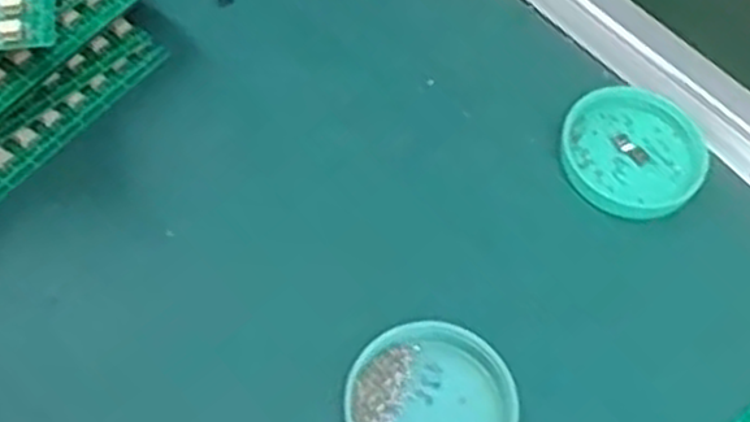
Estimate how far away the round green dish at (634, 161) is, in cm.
44.9
